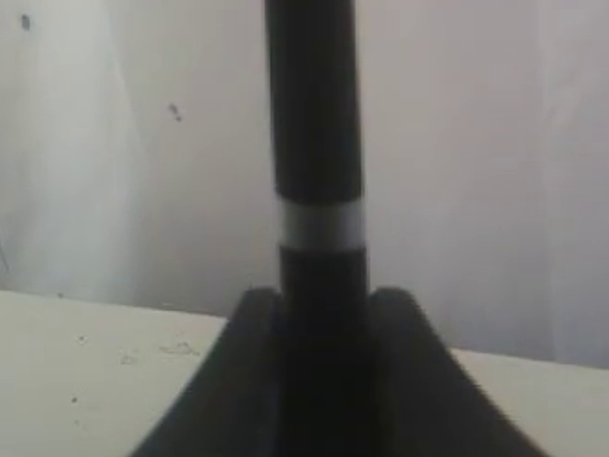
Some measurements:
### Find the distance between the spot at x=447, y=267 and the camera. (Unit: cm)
57.1

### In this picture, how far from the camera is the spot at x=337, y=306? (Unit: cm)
9.8

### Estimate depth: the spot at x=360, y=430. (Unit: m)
0.104

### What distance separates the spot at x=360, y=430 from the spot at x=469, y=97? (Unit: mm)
412

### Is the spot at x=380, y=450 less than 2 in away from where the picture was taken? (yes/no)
no

